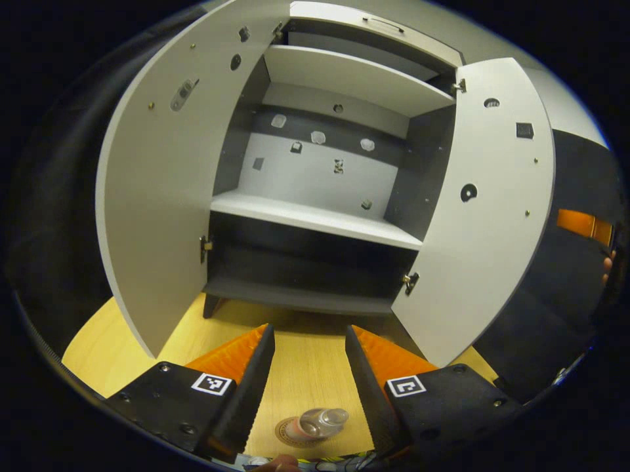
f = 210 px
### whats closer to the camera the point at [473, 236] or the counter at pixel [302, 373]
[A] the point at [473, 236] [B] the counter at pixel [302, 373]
A

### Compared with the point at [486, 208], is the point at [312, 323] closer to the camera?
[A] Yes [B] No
B

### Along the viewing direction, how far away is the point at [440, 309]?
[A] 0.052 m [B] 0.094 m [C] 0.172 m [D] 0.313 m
D

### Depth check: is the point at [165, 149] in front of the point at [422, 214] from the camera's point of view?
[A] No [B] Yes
B

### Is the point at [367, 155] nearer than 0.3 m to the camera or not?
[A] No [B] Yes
A

